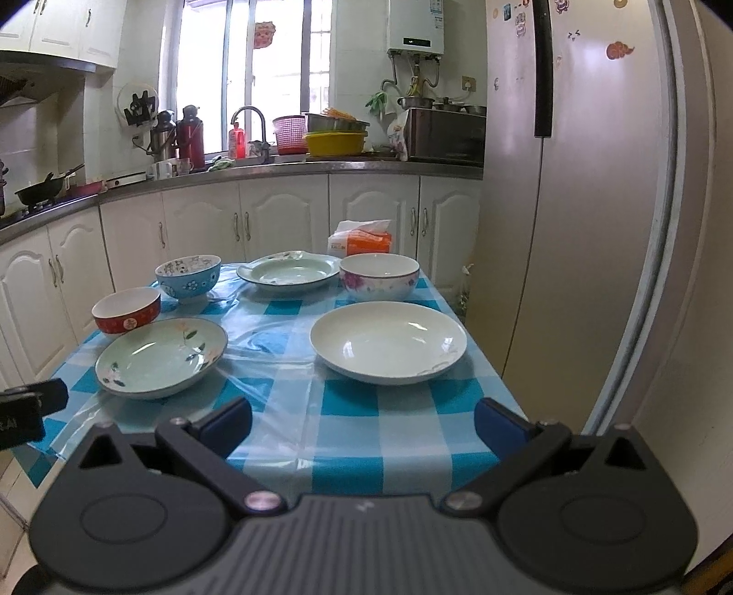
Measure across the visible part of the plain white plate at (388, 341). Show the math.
Actual size ≈ 15.8 cm
Edges: (311, 343), (467, 343)
Size in the image = 467 - 311 = 156 px
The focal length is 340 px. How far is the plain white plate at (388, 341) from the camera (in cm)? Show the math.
Depth = focal length · actual size / size in the image = 340 · 15.8 / 156 = 34.4 cm
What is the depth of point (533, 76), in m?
0.602
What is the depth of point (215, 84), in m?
1.514
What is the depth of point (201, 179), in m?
1.211
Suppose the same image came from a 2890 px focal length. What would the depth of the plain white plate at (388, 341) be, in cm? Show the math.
Depth = focal length · actual size / size in the image = 2890 · 15.8 / 156 = 292.7 cm
